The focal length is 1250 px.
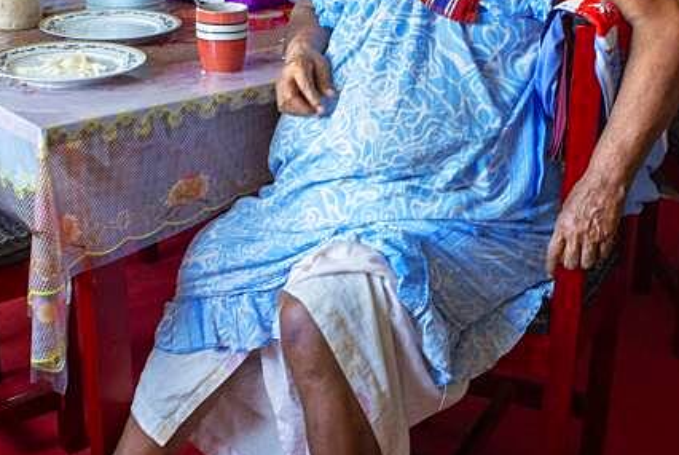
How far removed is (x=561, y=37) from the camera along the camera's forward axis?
5.99 ft

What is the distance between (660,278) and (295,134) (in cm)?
131

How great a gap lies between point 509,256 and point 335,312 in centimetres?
31

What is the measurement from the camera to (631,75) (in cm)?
179

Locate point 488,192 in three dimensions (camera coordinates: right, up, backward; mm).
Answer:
(228, 54, -1914)

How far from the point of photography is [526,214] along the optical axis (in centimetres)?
194

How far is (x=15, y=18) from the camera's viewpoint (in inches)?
87.8

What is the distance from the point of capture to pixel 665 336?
9.34ft

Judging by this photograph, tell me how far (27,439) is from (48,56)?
0.76 metres

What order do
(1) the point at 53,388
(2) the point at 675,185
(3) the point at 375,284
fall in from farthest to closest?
(2) the point at 675,185
(1) the point at 53,388
(3) the point at 375,284

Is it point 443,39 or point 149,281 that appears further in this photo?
point 149,281

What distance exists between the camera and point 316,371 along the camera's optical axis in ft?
5.69

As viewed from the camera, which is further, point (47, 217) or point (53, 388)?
point (53, 388)

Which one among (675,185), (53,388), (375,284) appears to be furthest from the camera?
(675,185)

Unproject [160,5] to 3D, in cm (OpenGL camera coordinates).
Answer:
(-34, 43, -237)

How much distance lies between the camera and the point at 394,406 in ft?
5.80

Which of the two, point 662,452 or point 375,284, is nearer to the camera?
point 375,284

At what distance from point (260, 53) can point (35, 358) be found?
2.14 ft

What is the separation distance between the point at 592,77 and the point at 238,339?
653 millimetres

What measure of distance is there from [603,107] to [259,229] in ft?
1.83

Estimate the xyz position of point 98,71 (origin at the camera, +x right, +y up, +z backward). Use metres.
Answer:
(-0.38, 0.25, -1.95)

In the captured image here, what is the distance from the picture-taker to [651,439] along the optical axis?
2412 mm

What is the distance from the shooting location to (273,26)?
7.71 feet
